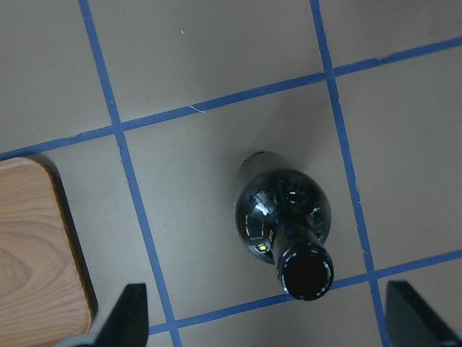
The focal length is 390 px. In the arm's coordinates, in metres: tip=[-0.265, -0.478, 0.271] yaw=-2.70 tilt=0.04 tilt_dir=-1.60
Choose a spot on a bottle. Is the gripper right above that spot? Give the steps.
Bottle: at (283, 212)
Going straight down, the gripper lands at: (249, 217)
Error right in the picture ≈ 0.023 m
Error up in the picture ≈ 0.006 m
Picture right, in the arm's axes = (cos(yaw), sin(yaw)) = (cos(-2.70), sin(-2.70)) = (-0.904, -0.427)
Picture up, in the arm's axes = (-sin(yaw), cos(yaw)) = (0.427, -0.904)
Move = error right × picture right + error up × picture up = 0.023 × (-0.904, -0.427) + 0.006 × (0.427, -0.904) = (-0.018, -0.015) m
New position = tip + move = (-0.265, -0.478) + (-0.018, -0.015) = (-0.283, -0.493) m
Length of the move = √((-0.018)² + (-0.015)²) = 0.023 m
Lined up (within 0.02 m)? 0.023 ≥ 0.02, so no
